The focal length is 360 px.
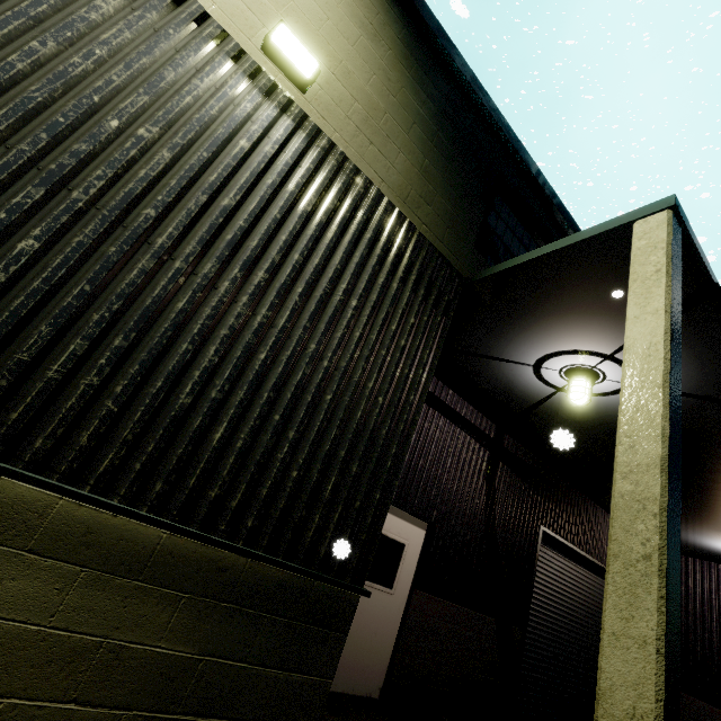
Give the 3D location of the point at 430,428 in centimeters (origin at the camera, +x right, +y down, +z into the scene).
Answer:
(127, 123, 648)

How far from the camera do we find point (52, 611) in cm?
191

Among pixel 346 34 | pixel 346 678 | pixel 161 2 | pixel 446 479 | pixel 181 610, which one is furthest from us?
pixel 446 479

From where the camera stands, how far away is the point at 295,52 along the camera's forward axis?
3125mm

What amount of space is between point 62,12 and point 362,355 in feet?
10.1

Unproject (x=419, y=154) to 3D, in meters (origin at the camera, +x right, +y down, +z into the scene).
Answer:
(0.69, -2.40, 4.21)

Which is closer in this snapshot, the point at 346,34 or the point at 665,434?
the point at 665,434

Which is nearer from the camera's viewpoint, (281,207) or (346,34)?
(281,207)

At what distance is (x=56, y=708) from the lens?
6.12 feet

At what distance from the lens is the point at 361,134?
3711mm

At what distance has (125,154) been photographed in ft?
7.92

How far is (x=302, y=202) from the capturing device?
10.4 feet

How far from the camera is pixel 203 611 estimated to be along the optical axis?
2.30 metres

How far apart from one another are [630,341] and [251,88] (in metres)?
3.55

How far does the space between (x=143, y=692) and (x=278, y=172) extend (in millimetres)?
3695

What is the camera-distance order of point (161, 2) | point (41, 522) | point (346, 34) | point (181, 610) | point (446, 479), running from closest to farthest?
point (41, 522), point (181, 610), point (161, 2), point (346, 34), point (446, 479)

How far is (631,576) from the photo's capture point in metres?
1.80

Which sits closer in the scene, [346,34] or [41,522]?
[41,522]

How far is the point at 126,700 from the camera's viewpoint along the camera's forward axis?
203 centimetres

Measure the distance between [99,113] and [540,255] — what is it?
3.74 m

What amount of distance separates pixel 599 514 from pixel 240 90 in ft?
38.9

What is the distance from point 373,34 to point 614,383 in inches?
206

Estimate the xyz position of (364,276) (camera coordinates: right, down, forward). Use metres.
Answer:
(0.04, -0.81, 3.47)
